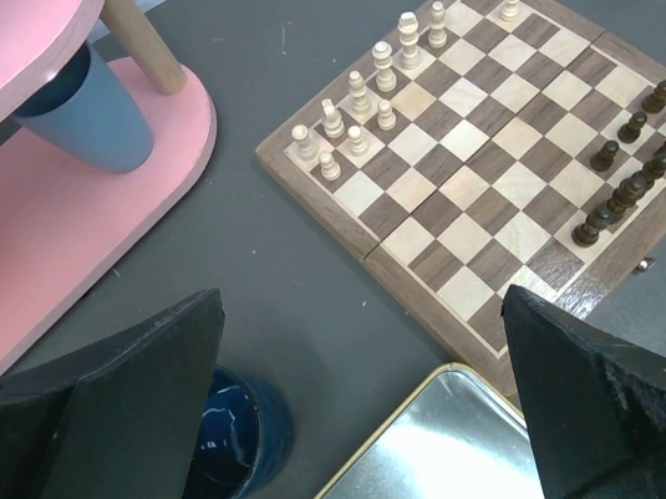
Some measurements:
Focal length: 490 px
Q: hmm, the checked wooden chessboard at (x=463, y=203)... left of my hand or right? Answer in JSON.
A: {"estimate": "right"}
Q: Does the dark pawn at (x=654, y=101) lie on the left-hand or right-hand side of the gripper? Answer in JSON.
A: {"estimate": "right"}
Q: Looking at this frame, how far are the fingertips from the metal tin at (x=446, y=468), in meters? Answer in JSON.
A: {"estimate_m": 0.241}
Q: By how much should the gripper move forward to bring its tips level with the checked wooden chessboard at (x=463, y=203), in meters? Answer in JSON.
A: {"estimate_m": 0.183}
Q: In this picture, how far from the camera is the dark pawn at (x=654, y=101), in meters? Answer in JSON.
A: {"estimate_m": 0.371}
